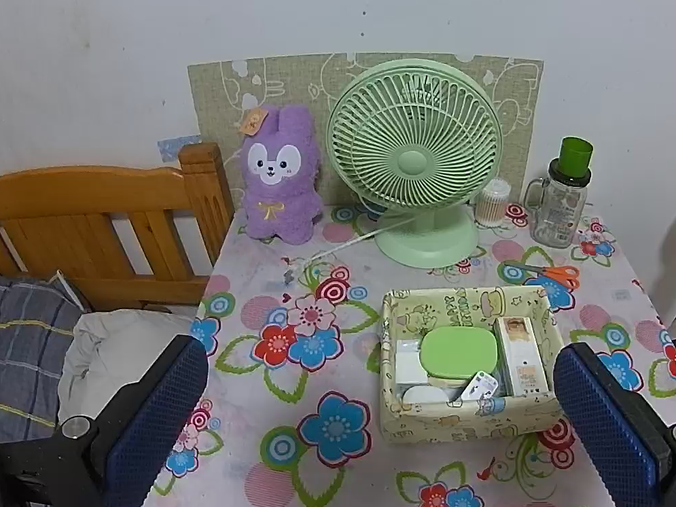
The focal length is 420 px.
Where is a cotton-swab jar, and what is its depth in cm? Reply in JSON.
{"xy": [491, 202], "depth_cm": 69.7}
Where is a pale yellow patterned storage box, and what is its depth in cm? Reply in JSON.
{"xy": [466, 417], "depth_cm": 36.2}
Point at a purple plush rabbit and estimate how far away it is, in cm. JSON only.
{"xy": [282, 177], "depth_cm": 63.8}
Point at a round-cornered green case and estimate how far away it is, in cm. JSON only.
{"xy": [458, 350], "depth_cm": 46.9}
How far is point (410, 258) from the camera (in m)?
0.652
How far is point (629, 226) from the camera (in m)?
0.844
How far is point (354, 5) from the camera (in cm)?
56.9
